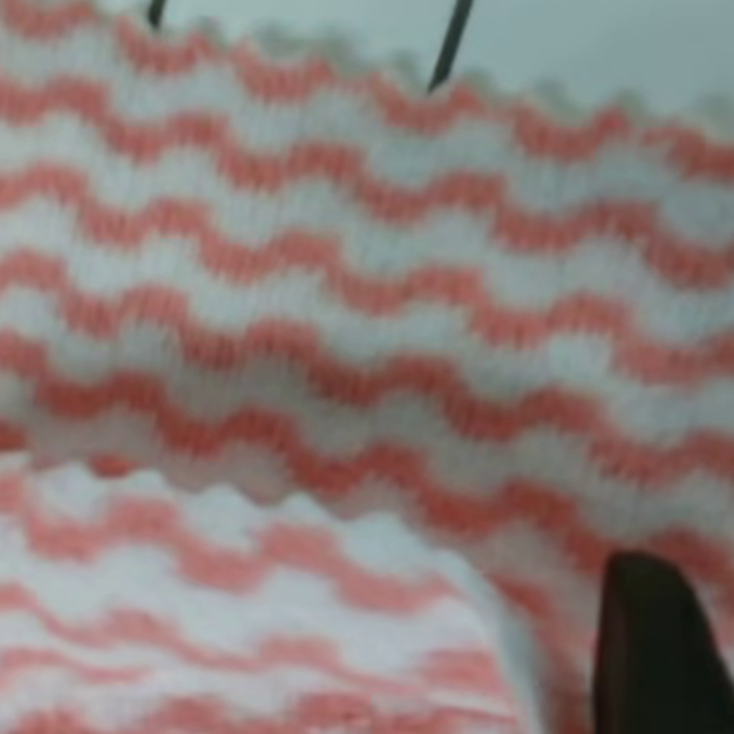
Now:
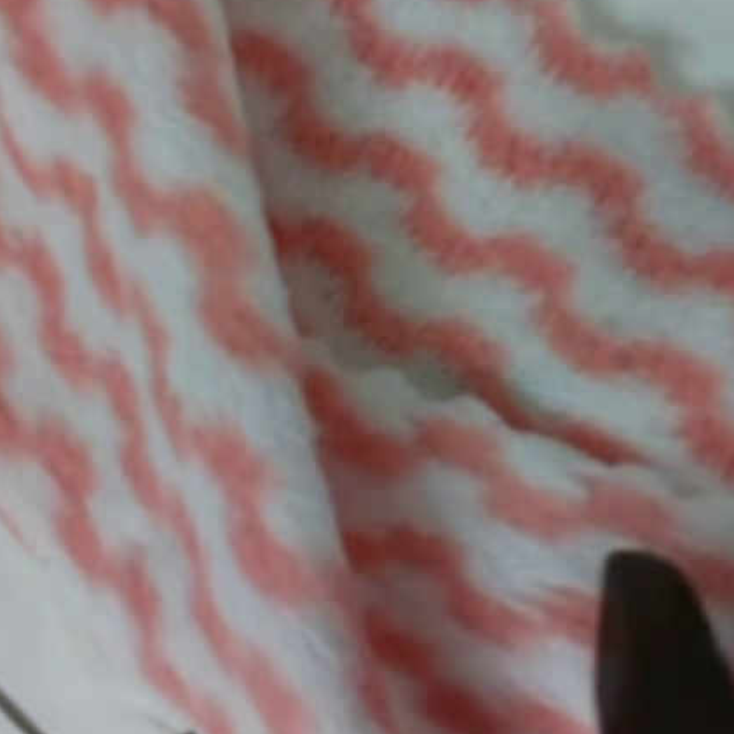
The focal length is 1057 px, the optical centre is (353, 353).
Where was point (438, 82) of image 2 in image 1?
[176, 141]
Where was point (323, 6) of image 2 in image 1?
[66, 121]
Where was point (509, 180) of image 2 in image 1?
[259, 190]
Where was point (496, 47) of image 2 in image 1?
[208, 97]
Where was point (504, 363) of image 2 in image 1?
[314, 332]
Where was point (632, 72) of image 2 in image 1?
[315, 73]
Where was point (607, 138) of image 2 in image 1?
[318, 128]
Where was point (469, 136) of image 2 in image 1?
[216, 170]
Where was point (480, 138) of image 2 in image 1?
[224, 168]
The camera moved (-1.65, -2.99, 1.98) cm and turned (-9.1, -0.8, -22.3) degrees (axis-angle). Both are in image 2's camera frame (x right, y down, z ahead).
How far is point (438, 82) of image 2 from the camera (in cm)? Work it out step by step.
In image 1: (176, 141)
Lens distortion: small
With the camera's turn undone = (176, 141) rotated by (9.1, 0.8, 22.3) degrees = (314, -88)
Disparity in y = -88 - 82 = -170 px
Pixels from centre = -88 - 353 = -441 px
Depth = (focal length * move down - pixels from centre * move ahead) / disparity = (1057 * (-2.99) - (-441) * 1.98) / (-170) = (-3160.43 - (-873.18)) / (-170) = -2287.25 / (-170) = 13.5 cm
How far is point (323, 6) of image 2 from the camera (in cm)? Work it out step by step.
In image 1: (66, 121)
Lens distortion: small
With the camera's turn undone = (66, 121) rotated by (9.1, 0.8, 22.3) degrees = (214, -154)
Disparity in y = -154 - 6 = -160 px
Pixels from centre = -154 - 353 = -507 px
Depth = (focal length * move down - pixels from centre * move ahead) / disparity = (1057 * (-2.99) - (-507) * 1.98) / (-160) = (-3160.43 - (-1003.86)) / (-160) = -2156.57 / (-160) = 13.5 cm
